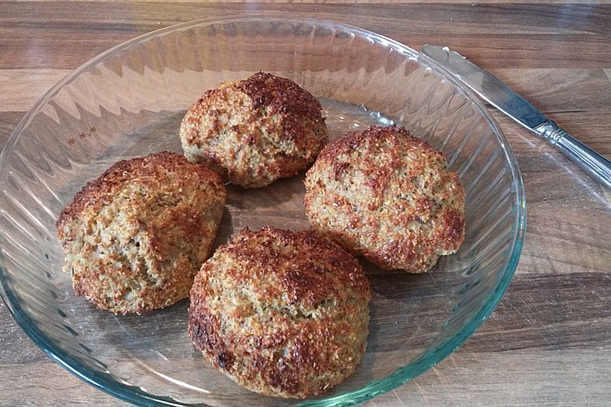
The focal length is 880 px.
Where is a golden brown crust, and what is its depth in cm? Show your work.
Pixel: (280, 312)
Opposite edges: (191, 290), (367, 332)
Size in the image = sqrt((367 - 191)**2 + (332 - 290)**2) = 181 px
True size ~ 9.0 cm
Distance = focal length * true size / size in the image = 880 * 9.0 / 181 = 43.8 cm
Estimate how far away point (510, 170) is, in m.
0.500
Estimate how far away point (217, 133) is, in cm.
52.1
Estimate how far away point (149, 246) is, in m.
0.463
